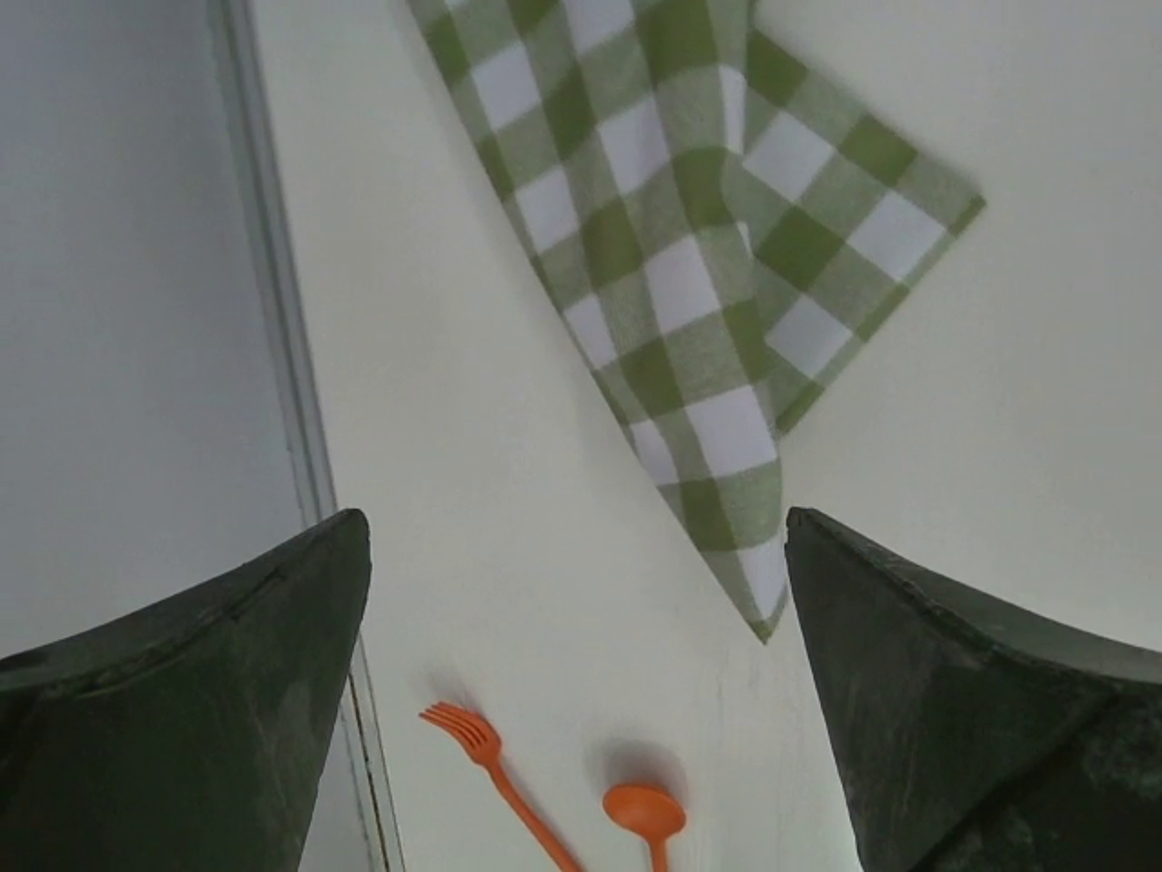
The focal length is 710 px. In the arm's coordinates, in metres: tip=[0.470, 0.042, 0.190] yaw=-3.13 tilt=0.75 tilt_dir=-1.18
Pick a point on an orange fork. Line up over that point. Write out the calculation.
Orange fork: pixel (458, 722)
Going straight down, the gripper lands at: (675, 437)
Error right in the image ≈ -0.130 m
Error up in the image ≈ -0.176 m
Image right, in the arm's axes = (cos(yaw), sin(yaw)) = (cos(-3.13), sin(-3.13)) = (-1.000, -0.012)
Image up, in the arm's axes = (-sin(yaw), cos(yaw)) = (0.012, -1.000)
Move = error right · image right + error up · image up = -0.130 · (-1.000, -0.012) + (-0.176) · (0.012, -1.000) = (0.128, 0.178) m
Target = tip + move = (0.470, 0.042) + (0.128, 0.178) = (0.598, 0.220) m
Distance to move = √(0.128² + 0.178²) = 0.219 m
Lined up already (within 0.02 m)? 0.219 ≥ 0.02, so no
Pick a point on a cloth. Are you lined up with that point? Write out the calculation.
Cloth: pixel (723, 226)
Going straight down, the gripper lands at: (675, 437)
Error right in the image ≈ 0.015 m
Error up in the image ≈ 0.070 m
Image right, in the arm's axes = (cos(yaw), sin(yaw)) = (cos(-3.13), sin(-3.13)) = (-1.000, -0.012)
Image up, in the arm's axes = (-sin(yaw), cos(yaw)) = (0.012, -1.000)
Move = error right · image right + error up · image up = 0.015 · (-1.000, -0.012) + 0.070 · (0.012, -1.000) = (-0.014, -0.070) m
Target = tip + move = (0.470, 0.042) + (-0.014, -0.070) = (0.456, -0.028) m
Distance to move = √((-0.014)² + (-0.070)²) = 0.071 m
Lined up (within 0.02 m)? 0.071 ≥ 0.02, so no
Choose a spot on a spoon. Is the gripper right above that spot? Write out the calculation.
Spoon: pixel (643, 809)
Going straight down, the gripper lands at: (675, 437)
Error right in the image ≈ -0.025 m
Error up in the image ≈ -0.202 m
Image right, in the arm's axes = (cos(yaw), sin(yaw)) = (cos(-3.13), sin(-3.13)) = (-1.000, -0.012)
Image up, in the arm's axes = (-sin(yaw), cos(yaw)) = (0.012, -1.000)
Move = error right · image right + error up · image up = -0.025 · (-1.000, -0.012) + (-0.202) · (0.012, -1.000) = (0.023, 0.202) m
Target = tip + move = (0.470, 0.042) + (0.023, 0.202) = (0.493, 0.244) m
Distance to move = √(0.023² + 0.202²) = 0.203 m
Lined up (within 0.02 m)? 0.203 ≥ 0.02, so no
